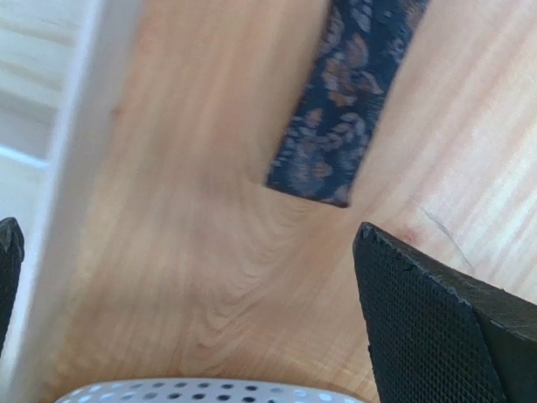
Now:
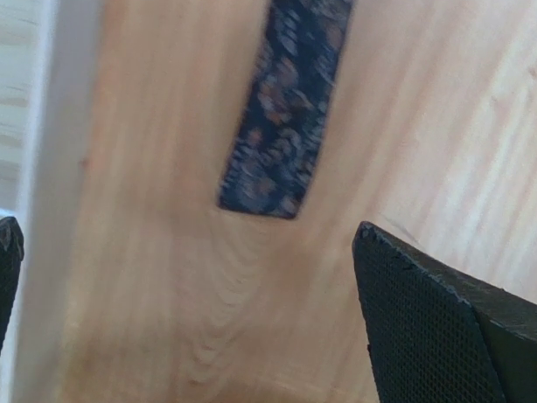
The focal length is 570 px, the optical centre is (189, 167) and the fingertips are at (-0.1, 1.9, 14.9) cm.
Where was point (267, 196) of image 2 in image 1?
[321, 181]
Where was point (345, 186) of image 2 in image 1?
[390, 174]
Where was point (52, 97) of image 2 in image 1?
[99, 44]
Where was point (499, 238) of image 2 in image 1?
out of view
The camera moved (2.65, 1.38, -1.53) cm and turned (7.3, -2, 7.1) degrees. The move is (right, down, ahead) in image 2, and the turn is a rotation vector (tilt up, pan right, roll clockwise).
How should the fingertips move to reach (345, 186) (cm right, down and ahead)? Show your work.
Match in image 1: (390, 174)
Lens distortion: small
With the camera's turn undone = (390, 174) rotated by (-7.3, 2, -7.1) degrees = (418, 221)
Parallax in x = 418 − 345 = 73 px
Pixels from centre = 418 − 189 = 229 px
Depth = (focal length × move right − pixels from centre × move ahead) / parallax = (570 × 2.65 − 229 × (-1.53)) / 73 = (1510.5 − (-350.37)) / 73 = 1860.87 / 73 = 25.5 cm
Right of the camera = (x − centre x) × depth / focal length = (345 − 189) × 25.5 / 570 = 7.0 cm
Down from the camera = (y − centre y) × depth / focal length = (186 − 167) × 25.5 / 570 = 0.8 cm
Offset = (right, down, depth) − fingertips = (7.0, 0.8, 25.5) − (-0.1, 1.9, 14.9) = (7.1, -1.1, 10.6) cm
Is that point where the fingertips would close? no
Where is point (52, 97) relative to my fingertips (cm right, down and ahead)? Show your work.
Match in image 1: (99, 44)
Lens distortion: small
With the camera's turn undone = (99, 44) rotated by (-7.3, 2, -7.1) degrees = (111, 129)
Parallax in x = 111 − 52 = 59 px
Pixels from centre = 111 − 189 = -78 px
Depth = (focal length × move right − pixels from centre × move ahead) / parallax = (570 × 2.65 − (-78) × (-1.53)) / 59 = (1510.5 − 119.34) / 59 = 1391.16 / 59 = 23.6 cm
Right of the camera = (x − centre x) × depth / focal length = (52 − 189) × 23.6 / 570 = -5.7 cm
Down from the camera = (y − centre y) × depth / focal length = (97 − 167) × 23.6 / 570 = -2.9 cm
Offset = (right, down, depth) − fingertips = (-5.7, -2.9, 23.6) − (-0.1, 1.9, 14.9) = (-5.6, -4.8, 8.7) cm
Is that point where the fingertips would close? no
